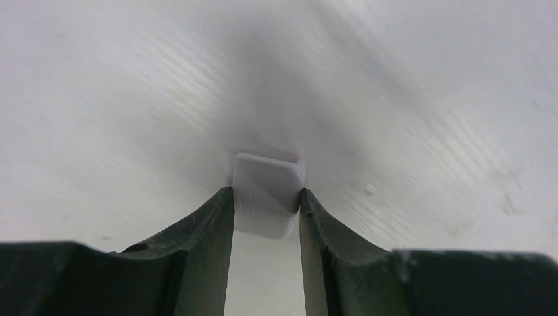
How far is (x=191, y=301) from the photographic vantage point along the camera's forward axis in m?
0.07

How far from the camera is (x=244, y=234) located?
0.16 meters

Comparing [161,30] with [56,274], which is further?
[161,30]

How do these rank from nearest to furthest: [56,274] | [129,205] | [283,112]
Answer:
[56,274] → [283,112] → [129,205]

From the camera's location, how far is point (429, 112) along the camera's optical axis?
0.429 ft

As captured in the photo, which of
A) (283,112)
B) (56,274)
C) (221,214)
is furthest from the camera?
(283,112)

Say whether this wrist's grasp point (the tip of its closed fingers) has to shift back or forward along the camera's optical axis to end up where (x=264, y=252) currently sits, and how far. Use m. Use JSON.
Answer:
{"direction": "forward", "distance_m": 0.020}

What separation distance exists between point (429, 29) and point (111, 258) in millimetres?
132

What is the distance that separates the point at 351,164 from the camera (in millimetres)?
143

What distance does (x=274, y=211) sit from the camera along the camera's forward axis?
0.492 feet

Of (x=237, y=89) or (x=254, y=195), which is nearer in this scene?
(x=237, y=89)

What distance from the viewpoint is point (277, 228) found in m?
0.15

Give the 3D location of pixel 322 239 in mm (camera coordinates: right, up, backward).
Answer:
(13, -22, -80)

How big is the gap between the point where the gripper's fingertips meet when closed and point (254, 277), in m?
0.06

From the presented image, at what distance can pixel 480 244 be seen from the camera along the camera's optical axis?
0.550 ft

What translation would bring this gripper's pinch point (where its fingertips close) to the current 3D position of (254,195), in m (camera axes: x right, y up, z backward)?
(-0.006, 0.000, 0.002)

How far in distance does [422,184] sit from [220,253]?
0.11m

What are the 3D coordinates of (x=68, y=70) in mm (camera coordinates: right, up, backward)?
(-90, 39, -121)

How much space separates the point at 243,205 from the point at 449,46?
119 millimetres

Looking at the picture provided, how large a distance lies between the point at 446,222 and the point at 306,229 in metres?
0.10

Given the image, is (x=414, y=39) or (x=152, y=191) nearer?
(x=414, y=39)

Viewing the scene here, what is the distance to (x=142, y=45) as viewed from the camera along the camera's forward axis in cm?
11.7

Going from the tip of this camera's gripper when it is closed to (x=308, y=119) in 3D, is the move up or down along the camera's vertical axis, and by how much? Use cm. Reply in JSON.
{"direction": "up", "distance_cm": 3.6}

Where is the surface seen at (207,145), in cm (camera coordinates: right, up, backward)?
(-3.4, 0.8, -13.8)

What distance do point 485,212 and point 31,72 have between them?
9.27 inches

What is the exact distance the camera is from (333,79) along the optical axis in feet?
0.41

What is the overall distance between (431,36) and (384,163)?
60 millimetres
